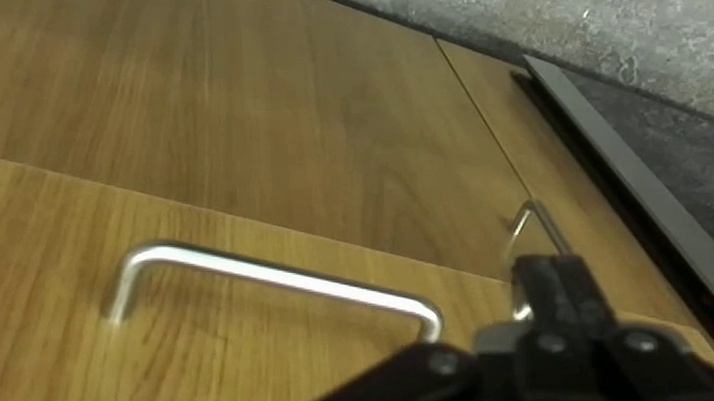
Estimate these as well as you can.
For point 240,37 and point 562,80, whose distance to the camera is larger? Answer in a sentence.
Point 562,80 sits farther back.
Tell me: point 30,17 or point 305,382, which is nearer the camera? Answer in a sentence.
It's point 305,382.
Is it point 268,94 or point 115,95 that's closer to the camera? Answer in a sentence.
Point 115,95 is closer to the camera.
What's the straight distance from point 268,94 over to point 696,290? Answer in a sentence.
It's about 13.0 inches.
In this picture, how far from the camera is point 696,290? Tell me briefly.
Close to 20.1 inches.
